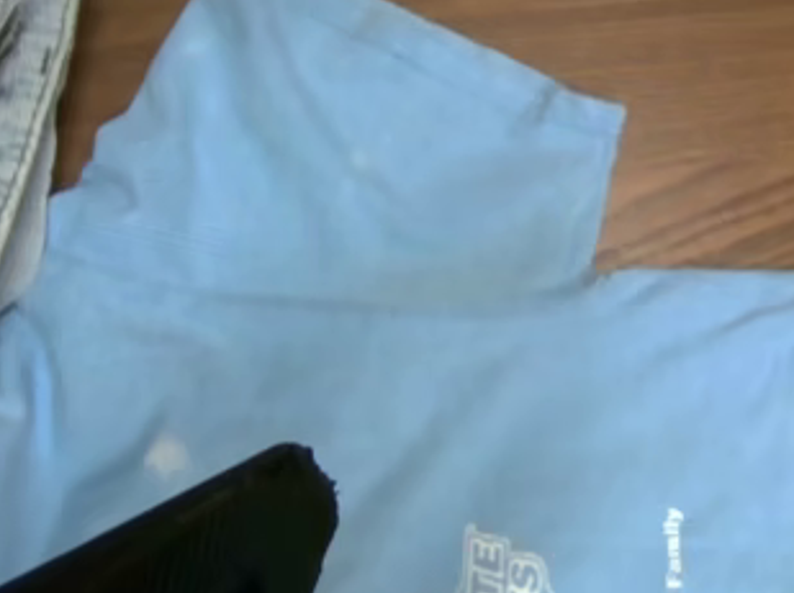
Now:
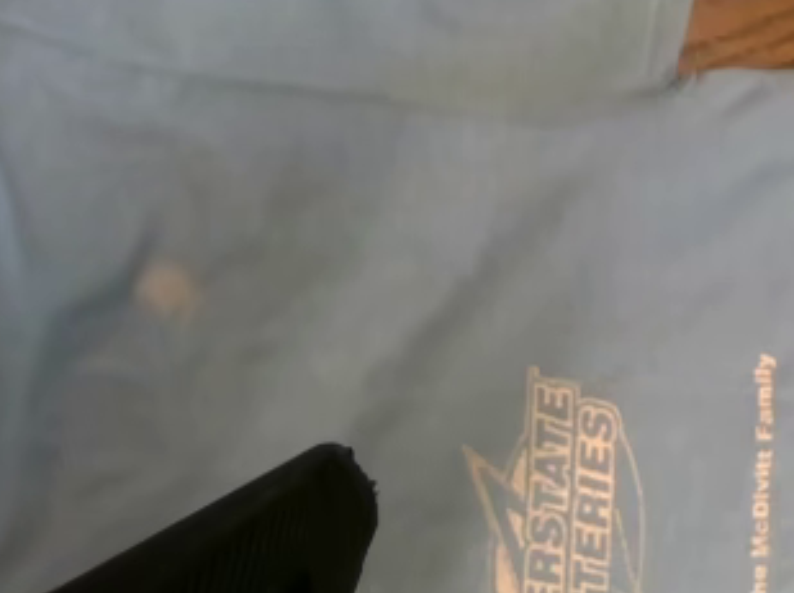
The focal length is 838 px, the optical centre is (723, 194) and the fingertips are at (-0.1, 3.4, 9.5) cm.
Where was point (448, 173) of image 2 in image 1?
[400, 359]
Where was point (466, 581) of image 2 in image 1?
out of view
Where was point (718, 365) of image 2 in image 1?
[631, 520]
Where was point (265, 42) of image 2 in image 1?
[266, 262]
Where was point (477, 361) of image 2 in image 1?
[421, 520]
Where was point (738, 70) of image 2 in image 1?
[641, 269]
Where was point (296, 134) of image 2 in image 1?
[284, 332]
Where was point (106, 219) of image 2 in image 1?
[128, 404]
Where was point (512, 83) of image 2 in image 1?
[456, 286]
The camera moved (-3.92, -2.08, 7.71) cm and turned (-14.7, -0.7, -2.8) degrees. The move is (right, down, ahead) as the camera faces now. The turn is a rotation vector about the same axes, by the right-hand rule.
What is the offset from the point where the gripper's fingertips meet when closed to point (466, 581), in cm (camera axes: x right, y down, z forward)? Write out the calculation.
Match in image 1: out of view, so can't triangulate
Depth by eye ~ 28.5 cm
Right of the camera ~ -8.8 cm
Down from the camera ~ 13.3 cm
Offset = (right, down, depth) - fingertips = (-8.8, 13.3, 28.5) - (-0.1, 3.4, 9.5) = (-8.7, 9.9, 19.0) cm
Between the fingers? no
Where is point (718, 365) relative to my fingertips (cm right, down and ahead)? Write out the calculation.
Match in image 1: (631, 520)
Lens distortion: small
With the camera's turn undone = (631, 520) rotated by (14.7, 0.7, 2.8) degrees = (637, 286)
Disparity in x = 637 - 718 = -81 px
Pixels from centre = 637 - 723 = -86 px
Depth = (focal length * move right - pixels from centre * move ahead) / disparity = (838 * (-3.92) - (-86) * 7.71) / (-81) = (-3284.96 - (-663.06)) / (-81) = -2621.9 / (-81) = 32.4 cm
Right of the camera = (x - centre x) * depth / focal length = (718 - 723) * 32.4 / 838 = -0.2 cm
Down from the camera = (y - centre y) * depth / focal length = (365 - 194) * 32.4 / 838 = 6.6 cm
Offset = (right, down, depth) - fingertips = (-0.2, 6.6, 32.4) - (-0.1, 3.4, 9.5) = (-0.1, 3.2, 22.9) cm
Between the fingers? no
